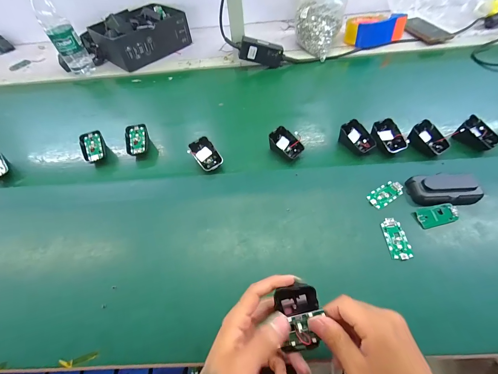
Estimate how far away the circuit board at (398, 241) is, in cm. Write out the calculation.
Endpoints: (389, 217), (404, 260)
Real size ≈ 6.9 cm
Size in the image = √((404 − 389)² + (260 − 217)²) = 46 px
Focal length ≈ 250 px
Depth = focal length × real size ÷ size in the image = 250 × 6.9 ÷ 46 = 37.5 cm
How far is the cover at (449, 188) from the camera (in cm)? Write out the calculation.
Endpoints: (406, 191), (481, 189)
Real size ≈ 12.4 cm
Size in the image = √((481 − 406)² + (191 − 189)²) = 75 px
Depth = focal length × real size ÷ size in the image = 250 × 12.4 ÷ 75 = 41.3 cm
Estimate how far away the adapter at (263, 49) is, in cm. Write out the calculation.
Endpoints: (239, 48), (282, 60)
Real size ≈ 12.1 cm
Size in the image = √((282 − 239)² + (60 − 48)²) = 45 px
Depth = focal length × real size ÷ size in the image = 250 × 12.1 ÷ 45 = 67.2 cm
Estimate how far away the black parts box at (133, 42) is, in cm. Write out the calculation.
Endpoints: (100, 52), (185, 13)
Real size ≈ 29.0 cm
Size in the image = √((185 − 100)² + (52 − 13)²) = 94 px
Depth = focal length × real size ÷ size in the image = 250 × 29.0 ÷ 94 = 77.1 cm
